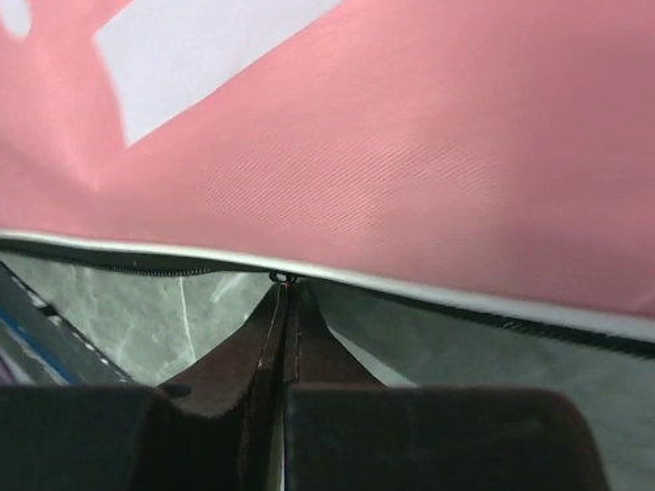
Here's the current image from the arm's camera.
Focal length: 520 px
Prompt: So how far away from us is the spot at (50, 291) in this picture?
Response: 28.4 cm

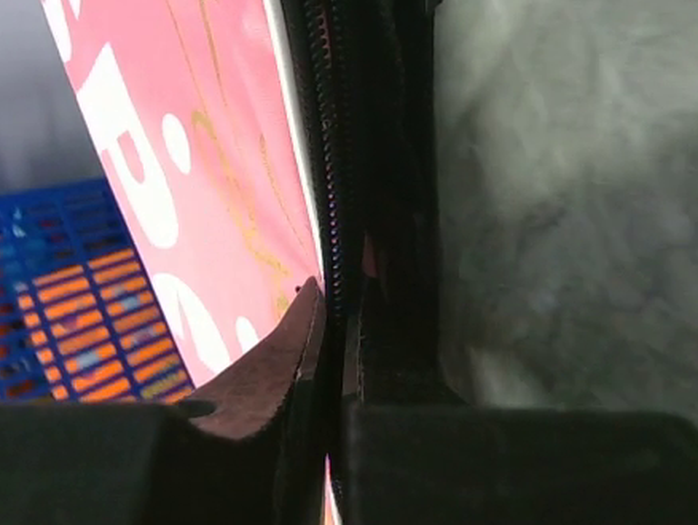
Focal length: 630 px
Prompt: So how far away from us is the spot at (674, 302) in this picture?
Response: 8.7 cm

